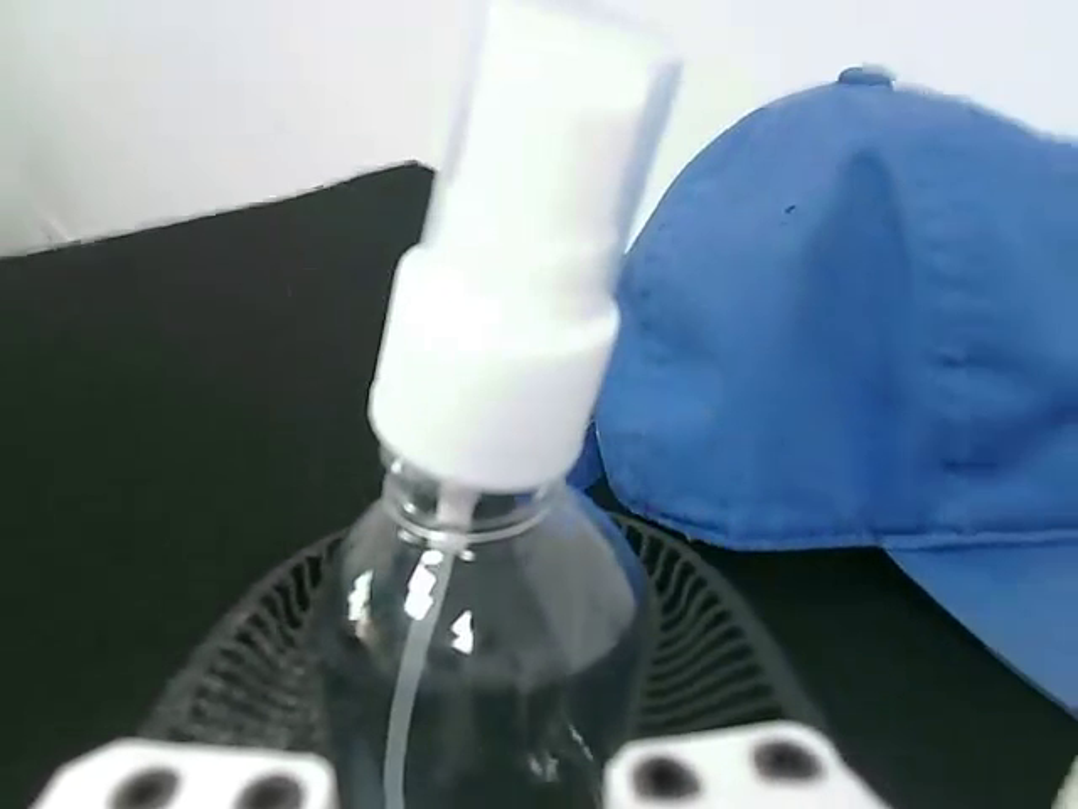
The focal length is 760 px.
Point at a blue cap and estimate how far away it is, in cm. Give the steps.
Position in the image: (843, 337)
Opposite edges: (829, 548), (986, 112)
Span in pixels = sqrt((986 - 829)^2 + (548 - 112)^2) = 463 px
Real span: about 12.6 cm
Distance from the camera = focal length * real span / span in pixels = 760 * 12.6 / 463 = 20.7 cm
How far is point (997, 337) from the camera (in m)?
0.191
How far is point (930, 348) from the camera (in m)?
0.195
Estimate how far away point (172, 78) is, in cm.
63.8
